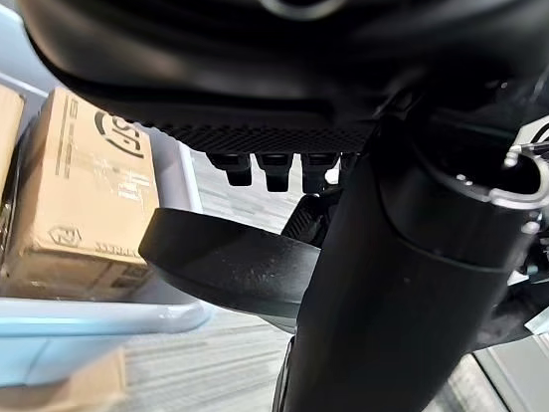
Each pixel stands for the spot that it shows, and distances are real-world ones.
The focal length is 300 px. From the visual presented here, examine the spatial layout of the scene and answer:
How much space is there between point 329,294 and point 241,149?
1.81 inches

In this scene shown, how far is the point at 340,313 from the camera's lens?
0.241 feet

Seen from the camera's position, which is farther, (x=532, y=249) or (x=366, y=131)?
(x=532, y=249)

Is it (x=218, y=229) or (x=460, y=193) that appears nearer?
(x=460, y=193)

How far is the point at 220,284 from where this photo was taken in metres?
0.148

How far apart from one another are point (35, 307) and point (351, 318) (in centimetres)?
27.0

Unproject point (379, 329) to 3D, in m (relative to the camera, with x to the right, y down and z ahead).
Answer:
(0.024, 0.029, 0.068)

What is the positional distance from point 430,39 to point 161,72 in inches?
1.70

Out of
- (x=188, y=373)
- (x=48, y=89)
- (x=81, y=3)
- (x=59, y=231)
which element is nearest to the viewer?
(x=81, y=3)

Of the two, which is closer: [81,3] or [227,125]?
[81,3]

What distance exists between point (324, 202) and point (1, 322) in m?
0.250

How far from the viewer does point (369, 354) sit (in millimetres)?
71

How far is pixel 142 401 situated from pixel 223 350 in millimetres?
230

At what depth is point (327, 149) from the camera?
3.17 inches

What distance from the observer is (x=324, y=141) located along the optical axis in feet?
0.245

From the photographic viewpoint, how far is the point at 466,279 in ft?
0.189

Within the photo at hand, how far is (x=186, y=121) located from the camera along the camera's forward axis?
0.219 ft

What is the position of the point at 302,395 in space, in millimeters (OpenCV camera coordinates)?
(8, 54, 84)

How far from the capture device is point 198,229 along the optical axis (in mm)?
158

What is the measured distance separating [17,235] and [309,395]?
40.1 centimetres

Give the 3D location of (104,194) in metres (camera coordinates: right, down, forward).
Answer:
(-0.210, -0.013, 0.396)

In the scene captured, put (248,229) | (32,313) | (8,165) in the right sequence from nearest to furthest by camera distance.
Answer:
(248,229), (32,313), (8,165)

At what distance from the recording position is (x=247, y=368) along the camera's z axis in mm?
867
